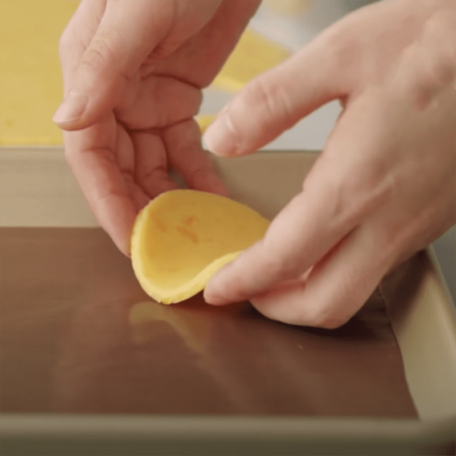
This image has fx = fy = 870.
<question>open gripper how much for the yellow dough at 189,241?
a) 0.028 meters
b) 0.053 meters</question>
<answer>b)</answer>
